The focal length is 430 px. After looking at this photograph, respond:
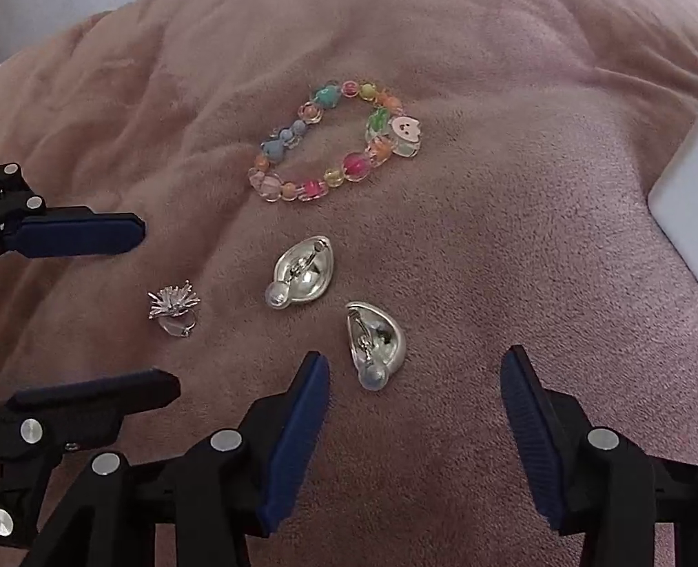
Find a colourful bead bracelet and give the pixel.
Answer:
(337, 149)

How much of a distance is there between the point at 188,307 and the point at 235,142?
0.082 meters

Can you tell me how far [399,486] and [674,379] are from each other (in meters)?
0.102

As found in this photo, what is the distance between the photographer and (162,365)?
0.464 ft

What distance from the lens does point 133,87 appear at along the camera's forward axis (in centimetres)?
20.7

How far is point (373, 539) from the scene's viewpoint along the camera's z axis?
0.107 meters

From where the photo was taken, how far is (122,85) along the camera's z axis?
8.14 inches

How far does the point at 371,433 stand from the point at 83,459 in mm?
106

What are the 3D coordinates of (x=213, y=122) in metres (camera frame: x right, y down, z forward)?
(-0.069, -0.077, 0.192)

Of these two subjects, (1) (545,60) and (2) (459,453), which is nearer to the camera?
(2) (459,453)

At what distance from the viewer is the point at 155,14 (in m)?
0.242

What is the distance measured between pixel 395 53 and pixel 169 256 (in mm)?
151

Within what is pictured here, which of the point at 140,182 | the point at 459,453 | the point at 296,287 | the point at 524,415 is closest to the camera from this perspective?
the point at 524,415

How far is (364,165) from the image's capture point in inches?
6.36

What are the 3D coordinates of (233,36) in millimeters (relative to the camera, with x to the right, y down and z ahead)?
(-75, -146, 219)

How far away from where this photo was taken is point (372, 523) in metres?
0.110

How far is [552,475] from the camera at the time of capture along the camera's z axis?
0.070 metres

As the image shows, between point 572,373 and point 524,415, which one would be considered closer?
point 524,415

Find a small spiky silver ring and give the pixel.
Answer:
(173,308)
